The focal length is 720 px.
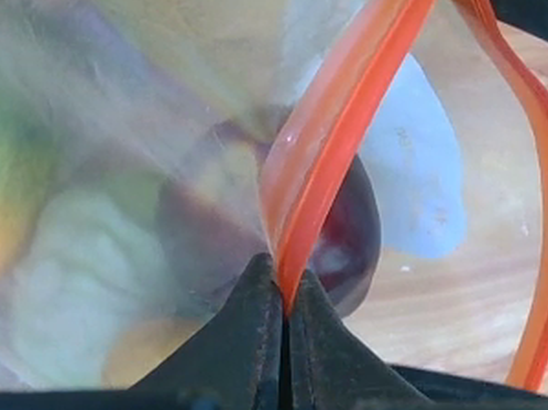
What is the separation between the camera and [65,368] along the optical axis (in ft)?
1.104

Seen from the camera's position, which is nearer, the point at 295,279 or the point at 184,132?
the point at 295,279

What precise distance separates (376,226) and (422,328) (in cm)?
19.3

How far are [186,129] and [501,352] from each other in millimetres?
258

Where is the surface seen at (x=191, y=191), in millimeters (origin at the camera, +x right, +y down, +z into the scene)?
(-39, -7, 338)

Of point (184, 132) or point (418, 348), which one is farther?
point (418, 348)

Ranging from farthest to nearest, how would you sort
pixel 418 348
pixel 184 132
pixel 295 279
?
1. pixel 418 348
2. pixel 184 132
3. pixel 295 279

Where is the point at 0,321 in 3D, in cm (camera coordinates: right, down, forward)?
(-12.4, 5.3, 32.9)

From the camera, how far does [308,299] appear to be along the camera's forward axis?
0.395ft

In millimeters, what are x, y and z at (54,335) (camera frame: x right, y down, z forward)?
(-102, 61, 336)

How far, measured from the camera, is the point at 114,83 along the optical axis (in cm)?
33.1

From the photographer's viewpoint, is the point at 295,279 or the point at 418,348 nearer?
the point at 295,279

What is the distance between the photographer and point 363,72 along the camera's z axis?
128mm

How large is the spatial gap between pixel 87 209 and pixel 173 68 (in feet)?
0.256

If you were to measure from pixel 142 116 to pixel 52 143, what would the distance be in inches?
1.69

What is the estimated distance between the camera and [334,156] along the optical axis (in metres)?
0.126

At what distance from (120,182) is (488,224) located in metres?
0.236

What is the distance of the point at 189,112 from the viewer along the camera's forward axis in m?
0.334

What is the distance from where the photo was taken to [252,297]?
4.71 inches

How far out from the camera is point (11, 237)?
32.9 cm

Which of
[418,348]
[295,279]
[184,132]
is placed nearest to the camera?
[295,279]

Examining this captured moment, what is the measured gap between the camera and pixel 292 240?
126mm
